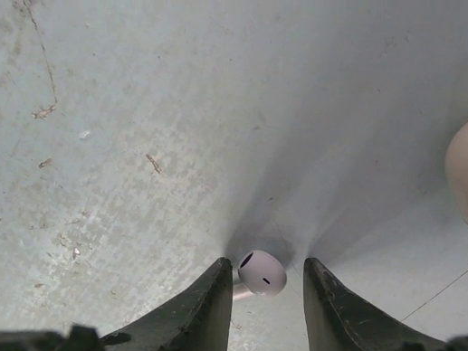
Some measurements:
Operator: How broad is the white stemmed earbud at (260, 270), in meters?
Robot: I'd estimate 0.017 meters.
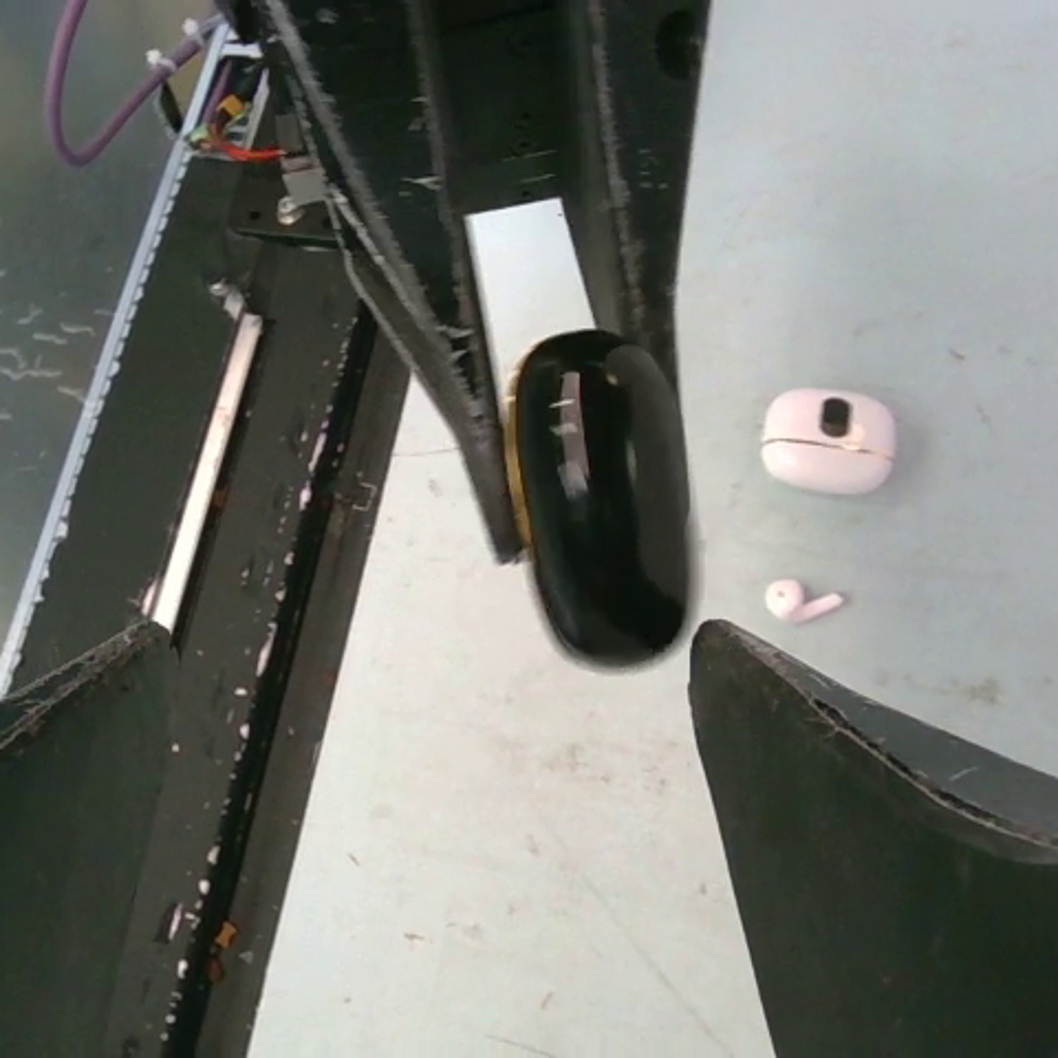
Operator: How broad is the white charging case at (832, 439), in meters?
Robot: I'd estimate 0.054 meters.
